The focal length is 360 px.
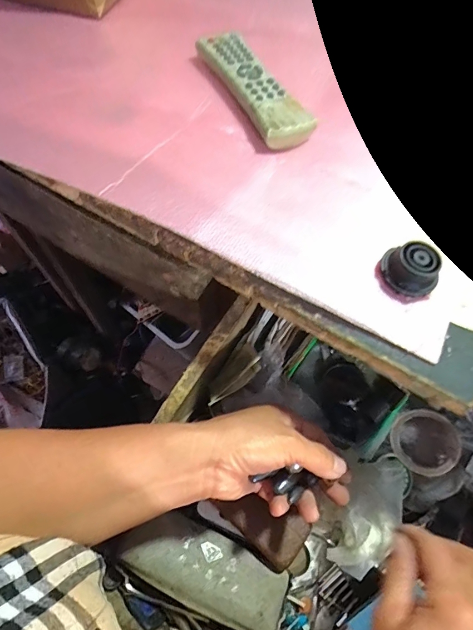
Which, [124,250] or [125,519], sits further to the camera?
[124,250]

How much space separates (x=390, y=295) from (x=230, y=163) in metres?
0.168

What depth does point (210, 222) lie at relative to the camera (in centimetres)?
26.4

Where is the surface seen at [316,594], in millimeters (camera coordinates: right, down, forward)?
(77, 267, 346)

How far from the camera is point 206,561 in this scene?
0.319 meters

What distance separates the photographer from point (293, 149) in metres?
0.323

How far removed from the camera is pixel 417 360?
9.36 inches

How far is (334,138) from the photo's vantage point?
0.330m

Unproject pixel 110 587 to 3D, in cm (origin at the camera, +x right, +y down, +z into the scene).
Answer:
(-11.5, 24.8, 33.0)

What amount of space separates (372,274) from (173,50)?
1.068ft

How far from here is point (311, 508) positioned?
11.01 inches

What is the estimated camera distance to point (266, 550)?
317 mm

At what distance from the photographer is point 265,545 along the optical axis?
31.9 cm

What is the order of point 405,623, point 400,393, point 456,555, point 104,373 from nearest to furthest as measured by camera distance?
point 405,623 < point 456,555 < point 400,393 < point 104,373

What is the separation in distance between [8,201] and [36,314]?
781 millimetres

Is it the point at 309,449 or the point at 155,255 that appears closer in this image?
the point at 309,449

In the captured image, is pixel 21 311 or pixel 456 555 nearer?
pixel 456 555

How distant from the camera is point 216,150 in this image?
0.314 meters

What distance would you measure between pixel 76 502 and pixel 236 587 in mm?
168

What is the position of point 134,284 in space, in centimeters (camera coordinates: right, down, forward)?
(-13.1, -4.0, 46.9)

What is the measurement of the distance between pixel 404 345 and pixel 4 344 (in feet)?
3.327

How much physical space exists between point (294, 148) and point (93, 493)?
0.316m

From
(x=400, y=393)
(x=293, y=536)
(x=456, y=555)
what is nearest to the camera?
(x=456, y=555)
